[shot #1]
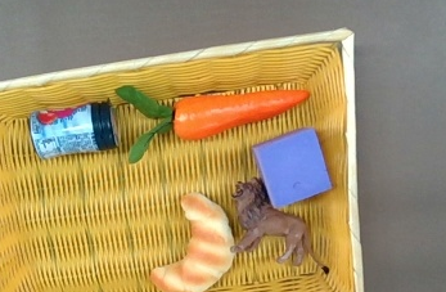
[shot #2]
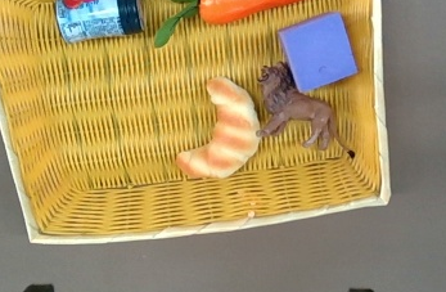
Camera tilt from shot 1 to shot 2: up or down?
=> Down
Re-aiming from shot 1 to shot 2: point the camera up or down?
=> Down
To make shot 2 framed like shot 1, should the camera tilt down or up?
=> Up
